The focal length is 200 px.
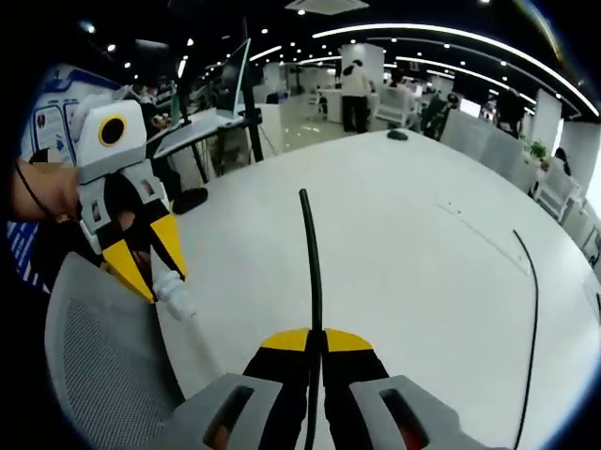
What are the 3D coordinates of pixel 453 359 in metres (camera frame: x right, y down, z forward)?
(0.178, 0.157, 0.159)

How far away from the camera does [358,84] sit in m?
2.457

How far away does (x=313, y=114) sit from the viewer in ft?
13.069

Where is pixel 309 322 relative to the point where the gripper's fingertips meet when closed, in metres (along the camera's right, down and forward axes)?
(-0.004, 0.044, 0.095)

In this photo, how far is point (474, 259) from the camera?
0.875 ft

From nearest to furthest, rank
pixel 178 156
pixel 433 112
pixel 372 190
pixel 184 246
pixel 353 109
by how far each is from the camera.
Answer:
1. pixel 184 246
2. pixel 372 190
3. pixel 178 156
4. pixel 433 112
5. pixel 353 109

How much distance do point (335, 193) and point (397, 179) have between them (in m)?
0.185

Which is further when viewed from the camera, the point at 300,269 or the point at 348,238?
the point at 348,238

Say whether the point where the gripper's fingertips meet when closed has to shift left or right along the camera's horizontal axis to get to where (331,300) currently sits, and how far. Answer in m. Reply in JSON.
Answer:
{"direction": "right", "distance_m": 0.023}

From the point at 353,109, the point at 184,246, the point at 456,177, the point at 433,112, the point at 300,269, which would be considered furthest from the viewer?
the point at 353,109

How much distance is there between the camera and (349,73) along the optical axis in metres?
2.404

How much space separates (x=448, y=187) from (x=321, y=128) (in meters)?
3.611

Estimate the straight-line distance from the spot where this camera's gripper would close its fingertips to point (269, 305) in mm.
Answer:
129

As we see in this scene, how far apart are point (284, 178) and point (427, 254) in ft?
1.190

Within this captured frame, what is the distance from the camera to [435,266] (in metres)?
0.266

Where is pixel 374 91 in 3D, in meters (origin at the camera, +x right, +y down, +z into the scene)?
(1.053, -2.315, 2.499)

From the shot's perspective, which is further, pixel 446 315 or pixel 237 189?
pixel 237 189

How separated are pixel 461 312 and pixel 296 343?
0.261 m

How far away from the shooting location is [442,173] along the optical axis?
0.504m

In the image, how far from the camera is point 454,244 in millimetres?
297

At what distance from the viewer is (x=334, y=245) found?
0.309 metres

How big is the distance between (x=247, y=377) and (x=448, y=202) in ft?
1.672

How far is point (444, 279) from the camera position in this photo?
0.247 metres

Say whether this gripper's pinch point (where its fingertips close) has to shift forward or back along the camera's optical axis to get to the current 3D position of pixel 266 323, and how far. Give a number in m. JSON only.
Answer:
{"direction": "forward", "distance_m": 0.094}

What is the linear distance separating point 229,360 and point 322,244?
0.216 meters

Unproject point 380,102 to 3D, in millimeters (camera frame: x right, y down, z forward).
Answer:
(1019, -1872, 2257)
